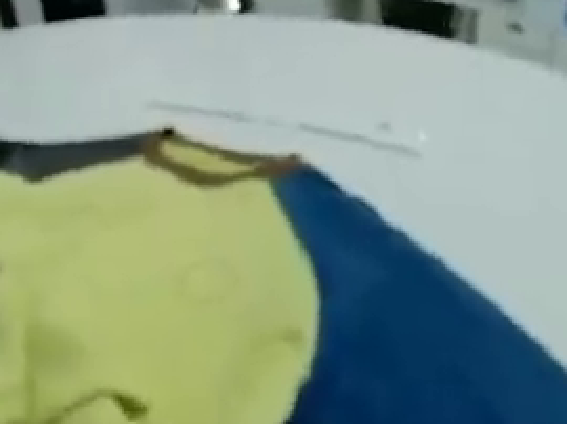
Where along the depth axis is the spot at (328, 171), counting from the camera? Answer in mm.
354 mm
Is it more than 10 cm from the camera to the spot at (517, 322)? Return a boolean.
true
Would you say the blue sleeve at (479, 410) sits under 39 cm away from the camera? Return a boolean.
true
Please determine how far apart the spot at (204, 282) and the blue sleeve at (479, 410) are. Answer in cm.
16.0 cm
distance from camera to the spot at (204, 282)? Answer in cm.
23.7 cm
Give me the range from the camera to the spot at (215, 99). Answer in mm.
488 mm
